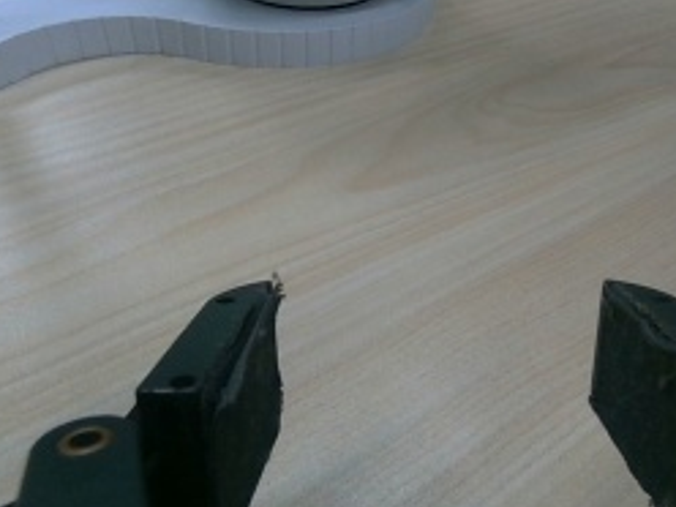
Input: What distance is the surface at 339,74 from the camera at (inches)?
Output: 9.8 in
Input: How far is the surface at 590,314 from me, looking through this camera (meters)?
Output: 0.157 m
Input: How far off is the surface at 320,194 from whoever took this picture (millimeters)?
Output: 191 mm
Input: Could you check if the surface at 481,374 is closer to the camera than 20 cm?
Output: yes
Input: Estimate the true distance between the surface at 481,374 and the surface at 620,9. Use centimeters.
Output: 27.7 cm
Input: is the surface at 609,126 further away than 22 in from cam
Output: no
